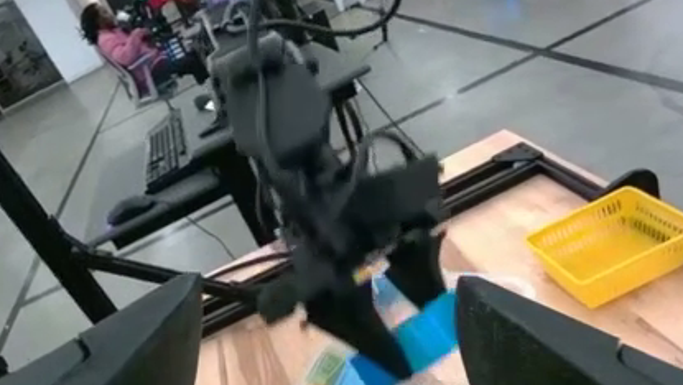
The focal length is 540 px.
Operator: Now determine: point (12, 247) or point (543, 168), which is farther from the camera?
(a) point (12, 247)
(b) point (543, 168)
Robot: (a)
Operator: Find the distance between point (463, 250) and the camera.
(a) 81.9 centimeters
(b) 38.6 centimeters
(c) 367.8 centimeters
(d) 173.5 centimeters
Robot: (a)
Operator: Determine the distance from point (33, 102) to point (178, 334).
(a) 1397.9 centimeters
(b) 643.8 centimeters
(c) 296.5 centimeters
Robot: (b)
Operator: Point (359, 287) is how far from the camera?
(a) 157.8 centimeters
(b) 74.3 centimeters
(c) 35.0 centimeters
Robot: (c)
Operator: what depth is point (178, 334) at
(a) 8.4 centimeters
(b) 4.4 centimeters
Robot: (a)
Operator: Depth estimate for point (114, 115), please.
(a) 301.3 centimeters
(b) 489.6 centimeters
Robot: (b)
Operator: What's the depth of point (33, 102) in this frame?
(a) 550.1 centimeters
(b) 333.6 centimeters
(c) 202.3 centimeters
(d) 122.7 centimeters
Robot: (a)
